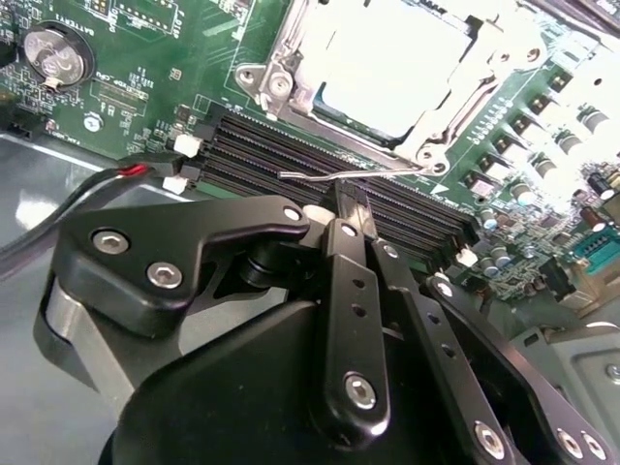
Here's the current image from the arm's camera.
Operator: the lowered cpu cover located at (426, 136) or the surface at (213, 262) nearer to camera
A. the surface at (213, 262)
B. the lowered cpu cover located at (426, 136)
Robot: A. the surface at (213, 262)
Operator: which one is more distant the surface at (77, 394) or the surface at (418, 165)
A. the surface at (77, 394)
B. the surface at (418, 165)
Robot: B. the surface at (418, 165)
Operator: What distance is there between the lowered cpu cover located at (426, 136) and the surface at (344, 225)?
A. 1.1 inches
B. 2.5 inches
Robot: B. 2.5 inches
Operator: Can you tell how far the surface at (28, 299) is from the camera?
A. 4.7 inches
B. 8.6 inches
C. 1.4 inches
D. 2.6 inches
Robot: A. 4.7 inches
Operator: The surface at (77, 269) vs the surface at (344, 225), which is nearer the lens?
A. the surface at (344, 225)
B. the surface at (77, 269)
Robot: B. the surface at (77, 269)
